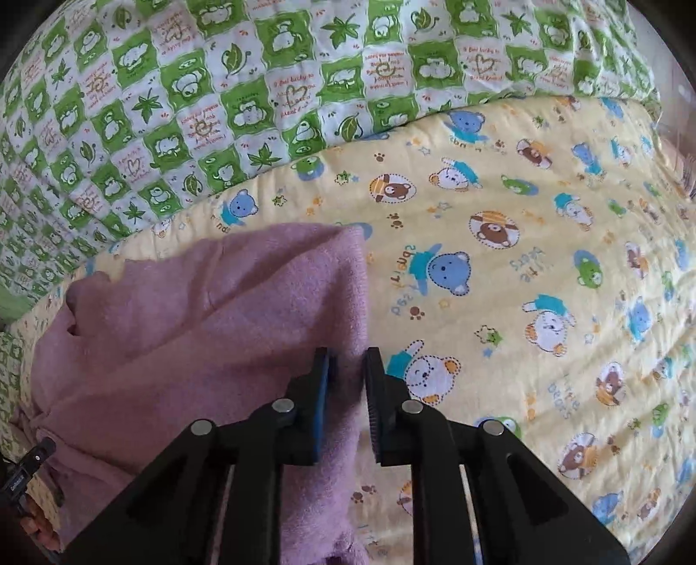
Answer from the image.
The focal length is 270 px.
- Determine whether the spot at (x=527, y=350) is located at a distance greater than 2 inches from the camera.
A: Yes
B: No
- A: Yes
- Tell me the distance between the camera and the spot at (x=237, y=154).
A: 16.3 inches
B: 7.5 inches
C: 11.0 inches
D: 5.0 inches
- B: 7.5 inches
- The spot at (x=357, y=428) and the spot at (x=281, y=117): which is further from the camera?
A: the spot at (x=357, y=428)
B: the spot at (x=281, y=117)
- B: the spot at (x=281, y=117)
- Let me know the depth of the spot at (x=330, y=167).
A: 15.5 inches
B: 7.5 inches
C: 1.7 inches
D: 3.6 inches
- B: 7.5 inches
